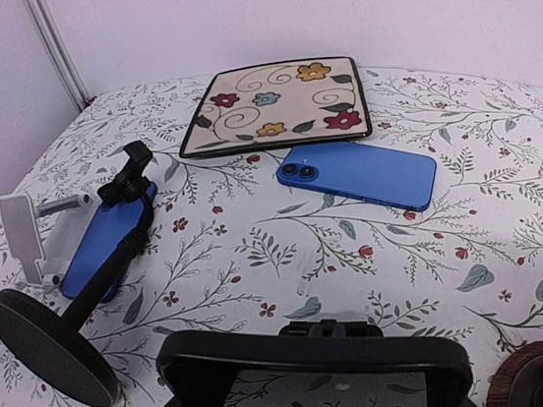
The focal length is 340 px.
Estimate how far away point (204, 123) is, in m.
0.381
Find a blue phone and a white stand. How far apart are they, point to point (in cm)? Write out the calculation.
Blue phone: pixel (379, 176), depth ≈ 30.1 cm
White stand: pixel (47, 275), depth ≈ 25.6 cm
Offset in the image plane ≈ 33.5 cm
Depth offset = 30.1 - 25.6 = 4.5 cm
Distance = √(offset in the image plane² + depth offset²) = √(33.5² + 4.5²) = 33.8 cm
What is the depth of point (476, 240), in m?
0.254
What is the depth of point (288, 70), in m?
0.450
